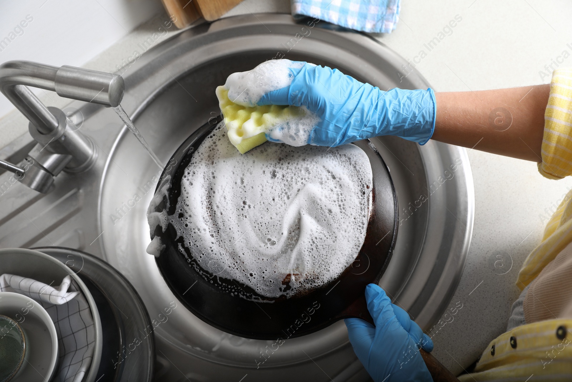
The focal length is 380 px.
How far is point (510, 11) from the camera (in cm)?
51.2
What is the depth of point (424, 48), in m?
0.49
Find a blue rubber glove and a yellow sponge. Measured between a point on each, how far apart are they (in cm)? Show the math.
Blue rubber glove: pixel (356, 107), depth ~ 41.0 cm
Yellow sponge: pixel (251, 120), depth ~ 39.4 cm
Difference in the image plane ~ 11.2 cm
Depth difference = 41.0 - 39.4 = 1.6 cm
Straight-line distance = sqrt(difference in the image plane**2 + depth difference**2) = sqrt(11.2**2 + 1.6**2) = 11.3 cm
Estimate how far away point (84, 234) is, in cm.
44.9
